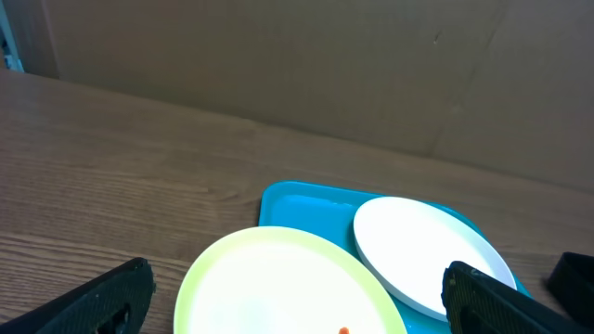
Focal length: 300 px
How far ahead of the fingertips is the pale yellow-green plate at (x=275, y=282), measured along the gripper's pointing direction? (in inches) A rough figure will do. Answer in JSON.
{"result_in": 5}
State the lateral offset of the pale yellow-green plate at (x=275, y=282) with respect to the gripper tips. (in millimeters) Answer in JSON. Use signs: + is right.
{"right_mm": -19}
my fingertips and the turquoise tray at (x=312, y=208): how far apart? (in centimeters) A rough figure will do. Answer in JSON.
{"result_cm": 30}
